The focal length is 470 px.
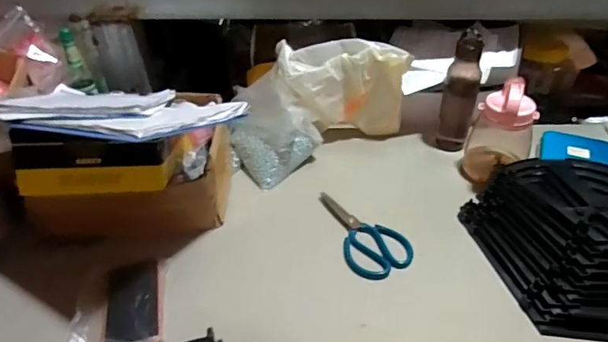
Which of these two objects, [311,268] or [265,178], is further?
[265,178]

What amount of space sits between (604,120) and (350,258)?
785 millimetres

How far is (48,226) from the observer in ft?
2.56

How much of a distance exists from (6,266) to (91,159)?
24.2cm

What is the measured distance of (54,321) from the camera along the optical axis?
69.6 cm

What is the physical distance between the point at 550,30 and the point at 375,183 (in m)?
0.68

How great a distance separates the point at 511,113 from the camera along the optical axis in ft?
2.63

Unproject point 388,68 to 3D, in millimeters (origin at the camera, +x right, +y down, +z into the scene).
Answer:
(169, -204, 942)

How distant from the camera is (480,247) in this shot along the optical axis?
2.563ft

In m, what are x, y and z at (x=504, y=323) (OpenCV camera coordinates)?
(0.291, 0.221, 0.669)

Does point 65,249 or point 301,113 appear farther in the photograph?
point 301,113

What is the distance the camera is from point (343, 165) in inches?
37.32

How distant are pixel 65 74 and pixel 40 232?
1.207ft

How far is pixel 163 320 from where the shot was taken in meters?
0.67

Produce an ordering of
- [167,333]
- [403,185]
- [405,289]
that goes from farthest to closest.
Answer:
[403,185], [405,289], [167,333]

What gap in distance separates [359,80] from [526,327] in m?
0.55

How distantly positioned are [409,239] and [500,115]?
275mm

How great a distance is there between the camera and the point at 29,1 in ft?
3.15

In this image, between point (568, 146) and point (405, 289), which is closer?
point (405, 289)

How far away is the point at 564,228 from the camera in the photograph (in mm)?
720

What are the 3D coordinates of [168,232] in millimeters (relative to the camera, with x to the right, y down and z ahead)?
(-225, 102, 794)

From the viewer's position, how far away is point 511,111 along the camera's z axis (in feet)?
2.61

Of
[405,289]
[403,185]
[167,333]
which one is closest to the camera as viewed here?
[167,333]
